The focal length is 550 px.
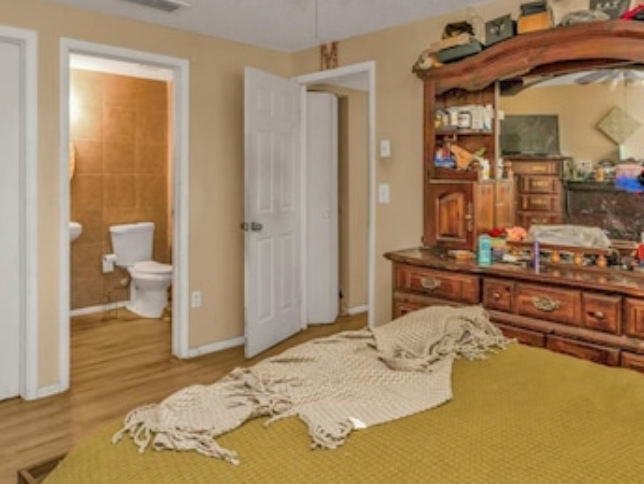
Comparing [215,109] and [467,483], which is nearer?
[467,483]

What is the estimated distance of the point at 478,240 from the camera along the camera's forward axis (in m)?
3.10

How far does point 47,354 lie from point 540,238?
289 centimetres

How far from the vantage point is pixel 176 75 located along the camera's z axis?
146 inches

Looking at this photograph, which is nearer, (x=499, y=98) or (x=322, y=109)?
(x=499, y=98)

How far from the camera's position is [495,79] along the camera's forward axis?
3.05 m

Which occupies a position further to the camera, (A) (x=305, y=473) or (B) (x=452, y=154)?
(B) (x=452, y=154)

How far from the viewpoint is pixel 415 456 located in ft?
4.11

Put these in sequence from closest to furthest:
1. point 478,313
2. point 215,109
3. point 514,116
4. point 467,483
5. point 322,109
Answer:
point 467,483, point 478,313, point 514,116, point 215,109, point 322,109

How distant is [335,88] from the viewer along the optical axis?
4854 mm

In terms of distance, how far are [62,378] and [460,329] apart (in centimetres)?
250

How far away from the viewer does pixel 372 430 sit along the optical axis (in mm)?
1364

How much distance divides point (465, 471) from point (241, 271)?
3.24 metres

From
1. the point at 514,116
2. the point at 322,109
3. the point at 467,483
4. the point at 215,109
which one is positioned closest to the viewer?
the point at 467,483

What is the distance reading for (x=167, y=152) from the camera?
5511 millimetres

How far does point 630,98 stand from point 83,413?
3269mm

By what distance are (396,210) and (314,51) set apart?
1.46 meters

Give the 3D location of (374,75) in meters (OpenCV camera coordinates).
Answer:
(0.35, -1.16, 3.72)

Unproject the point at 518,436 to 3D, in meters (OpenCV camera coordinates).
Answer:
(0.45, 0.44, 1.36)

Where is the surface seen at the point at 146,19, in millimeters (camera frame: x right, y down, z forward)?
(-1147, -1450, 3377)

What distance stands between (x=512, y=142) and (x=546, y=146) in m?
0.19

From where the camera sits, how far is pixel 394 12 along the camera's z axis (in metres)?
3.26

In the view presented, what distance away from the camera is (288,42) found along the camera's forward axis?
158 inches
